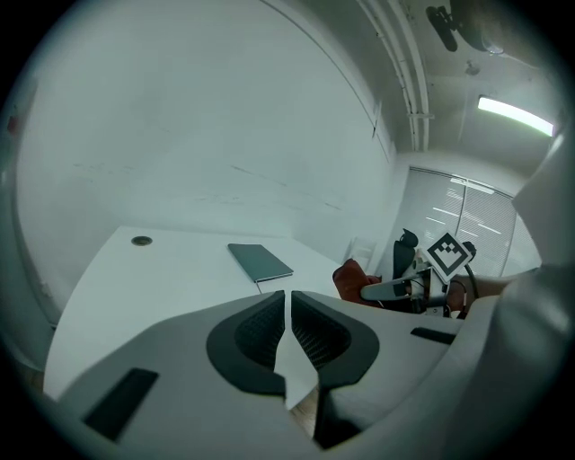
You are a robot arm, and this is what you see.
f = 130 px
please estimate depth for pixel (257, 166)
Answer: 63.9 cm
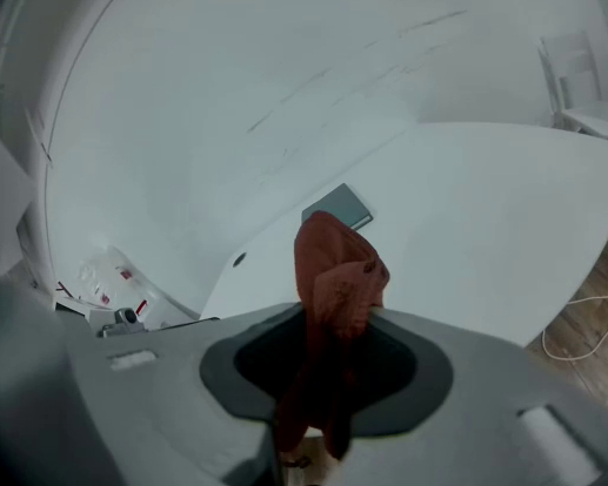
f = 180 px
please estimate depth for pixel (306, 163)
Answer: 59.7 cm
